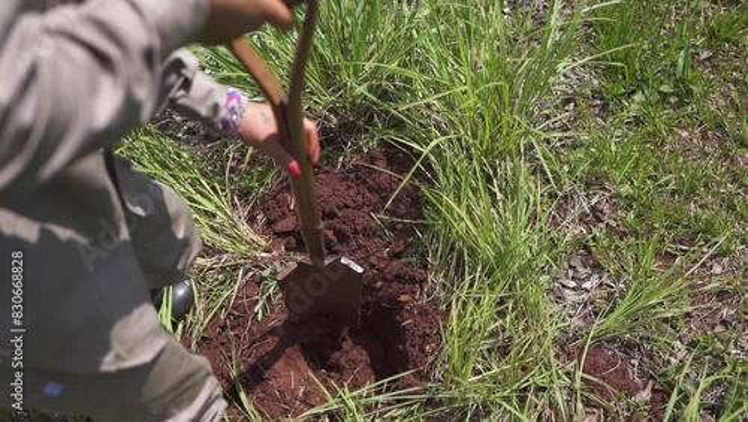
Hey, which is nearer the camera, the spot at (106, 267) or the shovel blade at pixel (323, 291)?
It's the spot at (106, 267).
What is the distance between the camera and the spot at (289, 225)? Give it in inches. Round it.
133in or so.
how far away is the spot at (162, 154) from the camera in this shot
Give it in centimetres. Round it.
Estimated at 344cm.
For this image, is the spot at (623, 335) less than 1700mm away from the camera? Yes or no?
No
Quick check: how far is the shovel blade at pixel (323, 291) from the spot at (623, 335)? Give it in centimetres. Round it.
79cm
